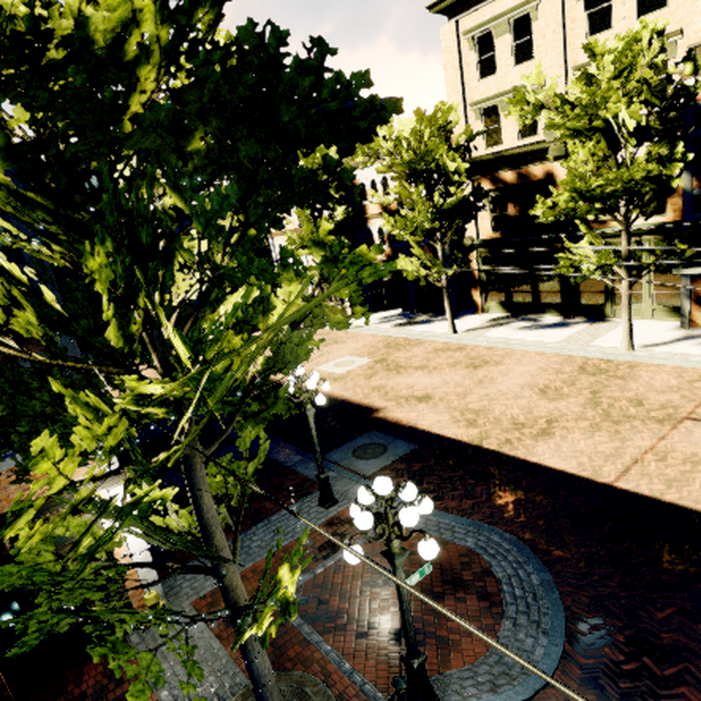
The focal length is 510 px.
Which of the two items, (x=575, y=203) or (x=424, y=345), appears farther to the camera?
(x=424, y=345)

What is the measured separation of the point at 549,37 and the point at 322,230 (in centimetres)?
2116

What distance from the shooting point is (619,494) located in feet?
37.5

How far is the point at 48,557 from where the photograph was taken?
5.70 meters

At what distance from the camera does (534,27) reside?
72.8 ft

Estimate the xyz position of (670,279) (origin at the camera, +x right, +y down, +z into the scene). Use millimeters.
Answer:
(12559, -2756, 21206)

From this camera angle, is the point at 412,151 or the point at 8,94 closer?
the point at 8,94

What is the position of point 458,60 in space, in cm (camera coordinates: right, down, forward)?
(494, -1355, 2488)

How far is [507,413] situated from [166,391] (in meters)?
14.1

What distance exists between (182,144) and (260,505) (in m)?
10.7

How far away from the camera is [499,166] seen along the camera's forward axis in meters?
25.3

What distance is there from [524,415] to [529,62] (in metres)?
15.9

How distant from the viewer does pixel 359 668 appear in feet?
25.8

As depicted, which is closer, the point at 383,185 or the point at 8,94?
the point at 8,94

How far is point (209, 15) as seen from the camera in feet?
12.5

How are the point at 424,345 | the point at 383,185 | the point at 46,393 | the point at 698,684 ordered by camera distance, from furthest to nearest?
the point at 383,185 > the point at 424,345 > the point at 698,684 > the point at 46,393

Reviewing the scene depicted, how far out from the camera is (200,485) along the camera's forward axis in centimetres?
598

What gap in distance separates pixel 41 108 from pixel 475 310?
87.8ft

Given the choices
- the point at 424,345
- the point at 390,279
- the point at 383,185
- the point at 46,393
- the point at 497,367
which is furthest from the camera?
the point at 390,279

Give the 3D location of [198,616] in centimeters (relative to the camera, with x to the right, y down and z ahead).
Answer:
(-174, 303, 551)

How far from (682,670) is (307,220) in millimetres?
24492

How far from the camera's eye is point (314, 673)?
7903 millimetres

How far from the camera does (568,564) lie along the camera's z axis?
31.7 feet
